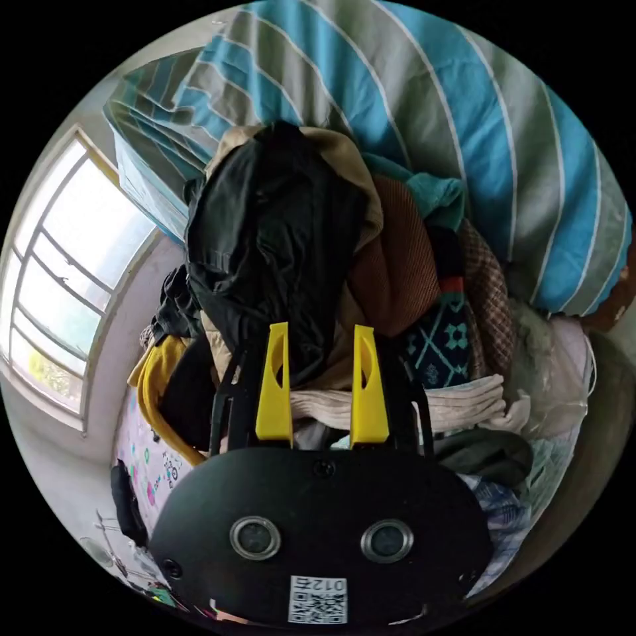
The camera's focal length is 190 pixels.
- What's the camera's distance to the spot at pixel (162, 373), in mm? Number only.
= 510
